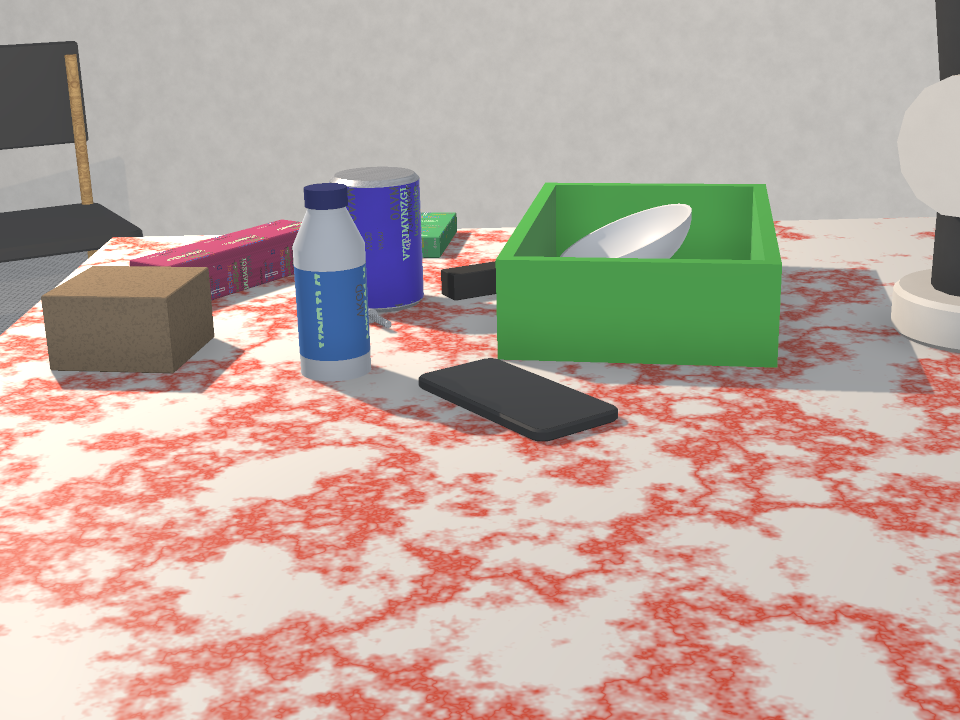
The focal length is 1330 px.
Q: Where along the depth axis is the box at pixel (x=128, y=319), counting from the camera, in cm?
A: 94.8 cm
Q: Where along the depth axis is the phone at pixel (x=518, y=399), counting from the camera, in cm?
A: 86.2 cm
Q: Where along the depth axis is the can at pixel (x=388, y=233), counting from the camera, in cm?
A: 107.4 cm
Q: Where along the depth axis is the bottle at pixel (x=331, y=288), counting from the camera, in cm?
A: 91.1 cm
